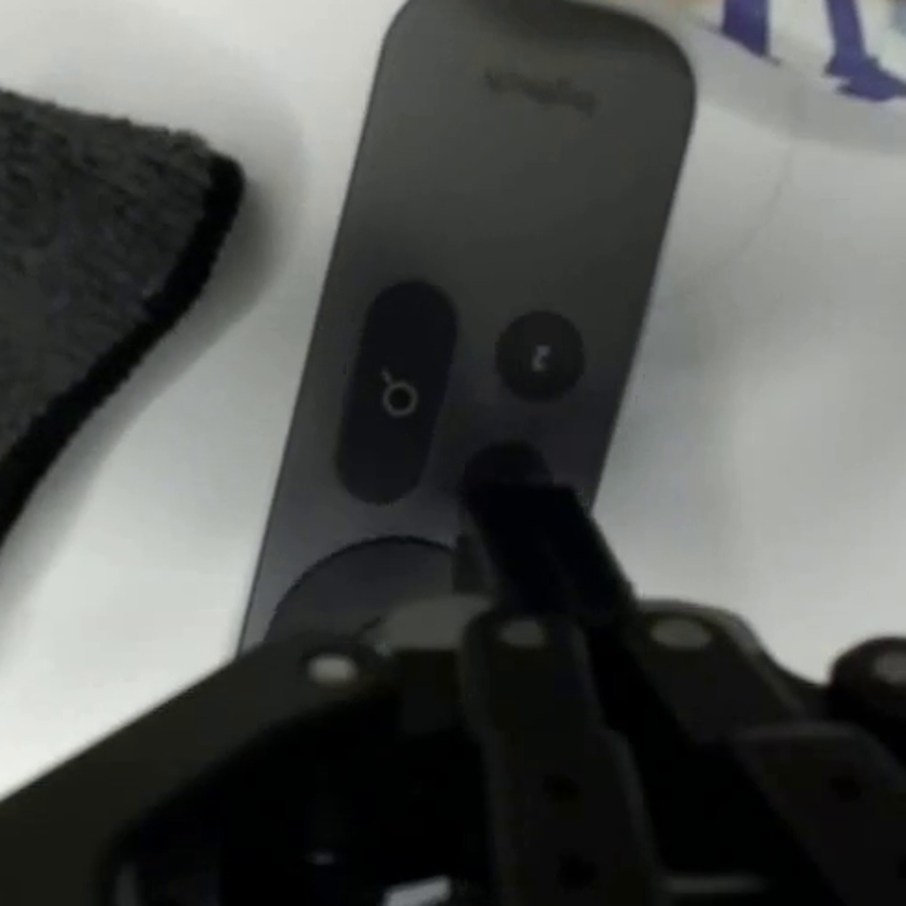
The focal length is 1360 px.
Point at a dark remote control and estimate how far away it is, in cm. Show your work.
Position in the image: (517, 178)
Edges: (319, 303), (629, 379)
Size in pixels = sqrt((629 - 319)**2 + (379 - 303)**2) = 319 px
Real size ~ 4.7 cm
Distance = focal length * real size / size in pixels = 1360 * 4.7 / 319 = 20.0 cm
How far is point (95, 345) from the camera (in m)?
0.17
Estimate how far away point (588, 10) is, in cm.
19.5
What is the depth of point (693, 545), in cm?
20.9
